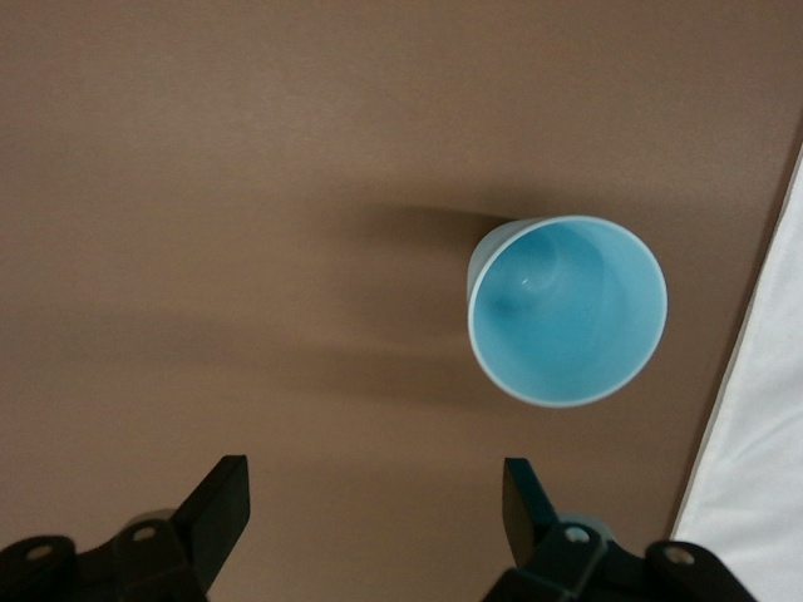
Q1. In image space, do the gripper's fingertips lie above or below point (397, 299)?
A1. Below

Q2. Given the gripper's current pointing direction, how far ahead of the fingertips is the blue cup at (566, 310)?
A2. 0.098 m

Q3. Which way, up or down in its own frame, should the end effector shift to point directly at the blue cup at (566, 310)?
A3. Up

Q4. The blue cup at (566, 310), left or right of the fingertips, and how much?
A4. Right by 0.095 m

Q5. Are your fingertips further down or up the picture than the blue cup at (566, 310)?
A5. Down

